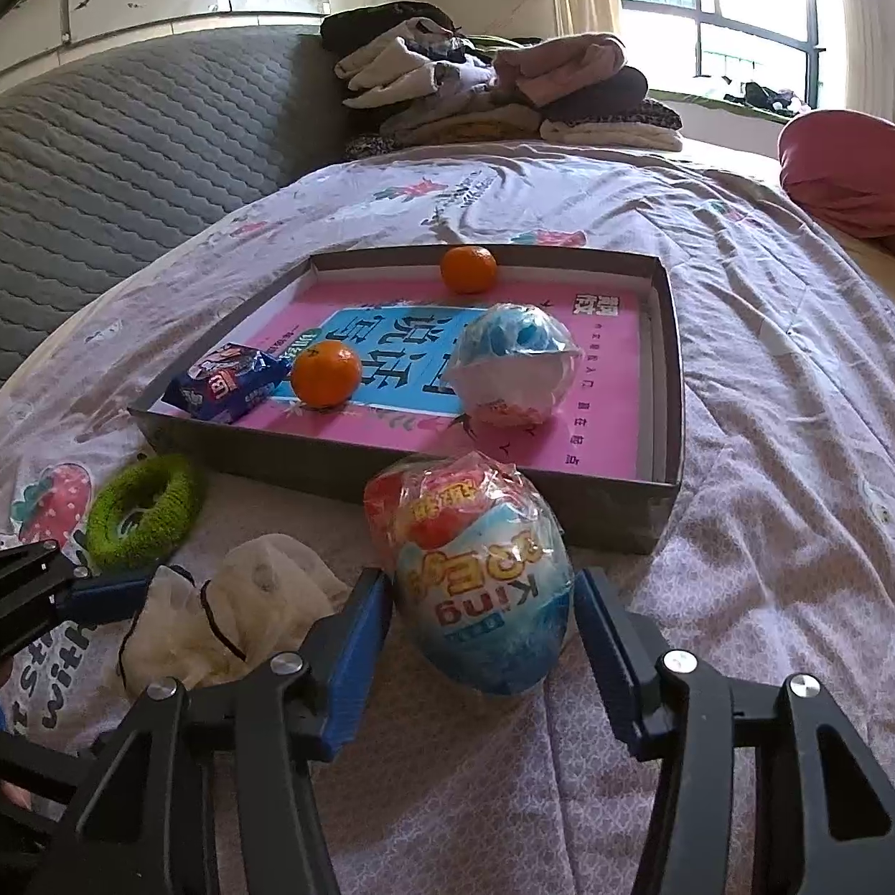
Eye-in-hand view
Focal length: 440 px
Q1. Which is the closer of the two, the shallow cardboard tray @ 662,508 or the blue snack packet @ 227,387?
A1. It looks like the shallow cardboard tray is nearer.

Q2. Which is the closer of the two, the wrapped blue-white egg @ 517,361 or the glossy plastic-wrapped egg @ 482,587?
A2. It looks like the glossy plastic-wrapped egg is nearer.

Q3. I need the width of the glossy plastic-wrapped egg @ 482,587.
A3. About 4.7 centimetres, judging by the image.

